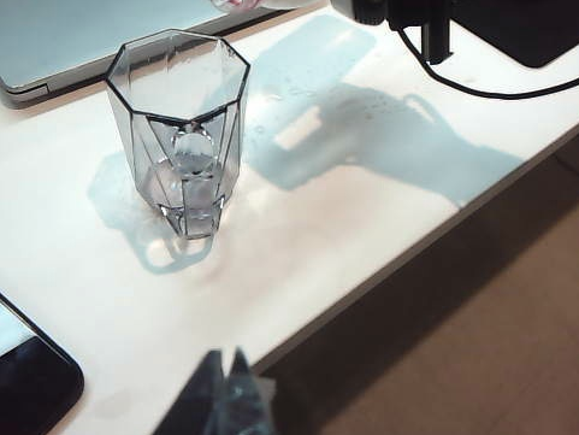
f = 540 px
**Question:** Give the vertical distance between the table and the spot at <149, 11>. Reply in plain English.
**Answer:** It's 2.2 centimetres up.

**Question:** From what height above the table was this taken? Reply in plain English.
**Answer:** It's 30.5 centimetres up.

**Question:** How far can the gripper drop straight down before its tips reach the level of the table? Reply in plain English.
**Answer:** I'd estimate 20.8 centimetres.

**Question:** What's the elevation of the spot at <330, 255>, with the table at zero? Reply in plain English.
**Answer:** It's 0.0 centimetres up.

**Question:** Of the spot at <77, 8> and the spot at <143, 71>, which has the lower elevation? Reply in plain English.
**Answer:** It's the spot at <77, 8>.

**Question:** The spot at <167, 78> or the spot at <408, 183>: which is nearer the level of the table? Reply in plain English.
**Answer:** The spot at <408, 183> is lower.

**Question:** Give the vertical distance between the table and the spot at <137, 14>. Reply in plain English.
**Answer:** Its height is 2.2 centimetres.

